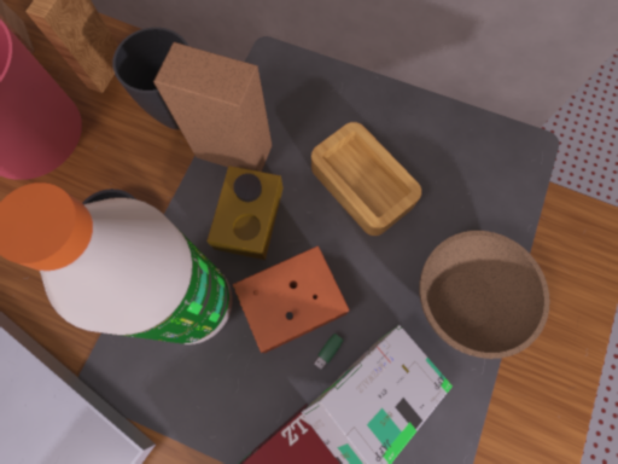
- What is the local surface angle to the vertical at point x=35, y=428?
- 90 deg.
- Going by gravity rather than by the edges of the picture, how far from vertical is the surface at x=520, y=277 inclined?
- 25 deg.
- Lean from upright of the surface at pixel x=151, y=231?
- 26 deg.
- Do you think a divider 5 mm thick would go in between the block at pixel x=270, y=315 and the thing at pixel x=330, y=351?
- Yes.
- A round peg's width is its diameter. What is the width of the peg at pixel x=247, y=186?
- 22 mm.
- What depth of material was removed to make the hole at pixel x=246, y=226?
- 5 mm.
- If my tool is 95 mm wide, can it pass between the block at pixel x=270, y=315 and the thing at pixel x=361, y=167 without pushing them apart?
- No.
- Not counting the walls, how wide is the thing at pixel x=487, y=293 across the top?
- 84 mm.
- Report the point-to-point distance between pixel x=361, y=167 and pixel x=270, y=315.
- 151 mm.
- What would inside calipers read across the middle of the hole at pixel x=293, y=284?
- 7 mm.
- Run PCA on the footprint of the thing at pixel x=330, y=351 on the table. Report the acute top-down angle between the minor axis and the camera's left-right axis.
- 38 deg.
